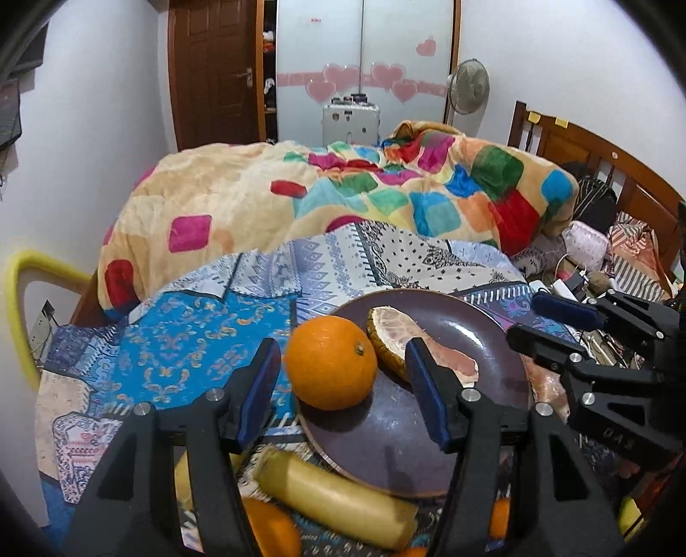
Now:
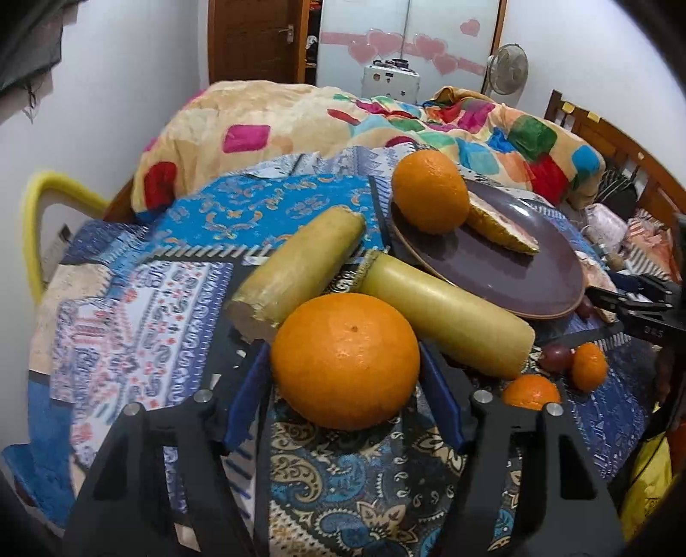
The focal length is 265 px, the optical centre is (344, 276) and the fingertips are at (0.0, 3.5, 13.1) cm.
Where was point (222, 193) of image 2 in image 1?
[155, 341]
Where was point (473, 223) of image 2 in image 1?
[394, 373]
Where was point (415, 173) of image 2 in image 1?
[304, 350]
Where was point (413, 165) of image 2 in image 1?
[302, 339]
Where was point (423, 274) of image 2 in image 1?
[315, 469]
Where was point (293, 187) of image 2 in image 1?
[214, 334]
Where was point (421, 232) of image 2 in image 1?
[325, 411]
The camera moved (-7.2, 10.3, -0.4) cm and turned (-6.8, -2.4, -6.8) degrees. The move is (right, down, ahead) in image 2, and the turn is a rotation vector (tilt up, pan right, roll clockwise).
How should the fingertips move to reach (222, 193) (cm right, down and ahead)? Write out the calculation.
Same point in image 1: (155, 341)
Lens distortion: too large to triangulate
Estimated depth ≈ 23.9 cm
Right of the camera ≈ -12.3 cm
Down from the camera ≈ -8.4 cm
From the fingertips = (right, down, depth) − fingertips = (-12.3, -8.4, 23.9) − (0.0, 3.5, 13.1) = (-12.3, -11.9, 10.8) cm
Between the fingers? no
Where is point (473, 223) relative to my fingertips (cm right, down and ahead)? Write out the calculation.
Same point in image 1: (394, 373)
Lens distortion: too large to triangulate
Estimated depth ≈ 21.0 cm
Right of the camera ≈ 11.5 cm
Down from the camera ≈ -4.7 cm
From the fingertips = (right, down, depth) − fingertips = (11.5, -4.7, 21.0) − (0.0, 3.5, 13.1) = (11.5, -8.2, 7.9) cm
Between the fingers? no
